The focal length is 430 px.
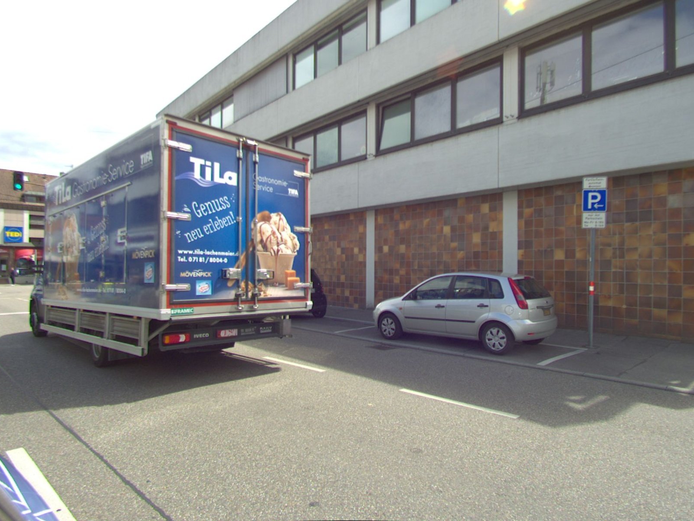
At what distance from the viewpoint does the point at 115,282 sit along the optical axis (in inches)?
235

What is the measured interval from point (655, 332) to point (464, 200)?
5.50 m

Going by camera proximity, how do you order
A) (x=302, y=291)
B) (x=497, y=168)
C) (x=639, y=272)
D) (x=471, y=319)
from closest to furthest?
(x=302, y=291) < (x=471, y=319) < (x=639, y=272) < (x=497, y=168)

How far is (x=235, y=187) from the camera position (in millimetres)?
4770

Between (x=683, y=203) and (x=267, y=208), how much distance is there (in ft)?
27.1

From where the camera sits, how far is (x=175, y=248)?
474cm

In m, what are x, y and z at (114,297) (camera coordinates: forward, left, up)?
(5.92, 3.17, -0.49)

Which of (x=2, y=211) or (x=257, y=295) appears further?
(x=2, y=211)

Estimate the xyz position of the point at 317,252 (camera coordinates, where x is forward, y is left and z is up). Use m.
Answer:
(5.70, 0.39, 0.11)

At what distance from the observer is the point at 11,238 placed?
58617 mm

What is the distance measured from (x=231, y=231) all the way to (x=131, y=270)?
1741 mm

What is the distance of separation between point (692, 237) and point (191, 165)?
917 centimetres

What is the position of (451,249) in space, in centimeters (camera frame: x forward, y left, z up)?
(1256, -304, 30)

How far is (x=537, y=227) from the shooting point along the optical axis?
1063 cm

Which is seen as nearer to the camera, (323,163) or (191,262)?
(191,262)

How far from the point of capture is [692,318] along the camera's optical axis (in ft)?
27.2

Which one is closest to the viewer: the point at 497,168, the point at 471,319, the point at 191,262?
the point at 191,262

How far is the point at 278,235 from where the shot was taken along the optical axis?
519 centimetres

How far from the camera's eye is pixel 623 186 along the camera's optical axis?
30.1ft

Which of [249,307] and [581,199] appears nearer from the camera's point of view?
[249,307]

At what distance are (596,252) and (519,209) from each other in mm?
2122

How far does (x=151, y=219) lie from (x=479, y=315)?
5642 mm

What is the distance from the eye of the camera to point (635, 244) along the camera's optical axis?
9.06m
